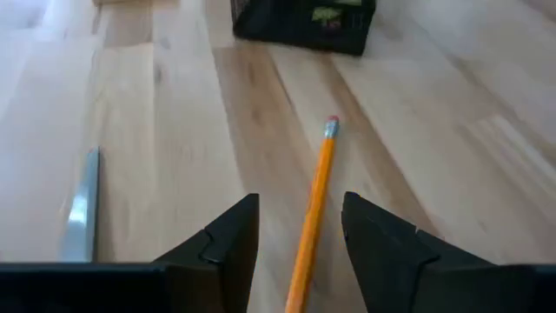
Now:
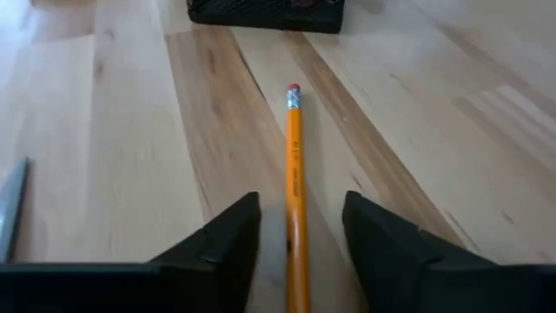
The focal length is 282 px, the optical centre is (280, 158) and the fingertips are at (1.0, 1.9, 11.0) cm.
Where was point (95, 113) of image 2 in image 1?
[158, 114]
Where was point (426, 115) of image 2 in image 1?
[427, 139]
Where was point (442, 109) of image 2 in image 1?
[442, 134]
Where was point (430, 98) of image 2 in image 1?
[433, 124]
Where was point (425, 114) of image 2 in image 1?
[426, 138]
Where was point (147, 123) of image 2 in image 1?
[199, 129]
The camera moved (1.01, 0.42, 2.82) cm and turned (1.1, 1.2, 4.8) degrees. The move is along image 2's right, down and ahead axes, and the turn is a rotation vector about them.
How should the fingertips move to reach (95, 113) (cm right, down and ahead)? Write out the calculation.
Match in image 1: (158, 114)
Lens distortion: small
With the camera's turn undone = (158, 114) rotated by (-1.1, -1.2, -4.8) degrees = (148, 130)
Parallax in x = 148 - 95 = 53 px
Pixels from centre = 148 - 280 = -132 px
Depth = (focal length · move right - pixels from centre · move ahead) / parallax = (282 · 1.01 - (-132) · 2.82) / 53 = (284.82 - (-372.24)) / 53 = 657.06 / 53 = 12.4 cm
Right of the camera = (x - centre x) · depth / focal length = (95 - 280) · 12.4 / 282 = -8.1 cm
Down from the camera = (y - centre y) · depth / focal length = (113 - 158) · 12.4 / 282 = -2.0 cm
Offset = (right, down, depth) - fingertips = (-8.1, -2.0, 12.4) - (1.0, 1.9, 11.0) = (-9.1, -3.9, 1.4) cm
Is that point where the fingertips would close? no
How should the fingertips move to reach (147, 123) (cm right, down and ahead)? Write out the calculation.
Match in image 1: (199, 129)
Lens distortion: small
With the camera's turn undone = (199, 129) rotated by (-1.1, -1.2, -4.8) degrees = (191, 141)
Parallax in x = 191 - 147 = 44 px
Pixels from centre = 191 - 280 = -89 px
Depth = (focal length · move right - pixels from centre · move ahead) / parallax = (282 · 1.01 - (-89) · 2.82) / 44 = (284.82 - (-250.98)) / 44 = 535.8 / 44 = 12.2 cm
Right of the camera = (x - centre x) · depth / focal length = (147 - 280) · 12.2 / 282 = -5.8 cm
Down from the camera = (y - centre y) · depth / focal length = (123 - 158) · 12.2 / 282 = -1.5 cm
Offset = (right, down, depth) - fingertips = (-5.8, -1.5, 12.2) - (1.0, 1.9, 11.0) = (-6.8, -3.4, 1.2) cm
Is that point where the fingertips would close? no
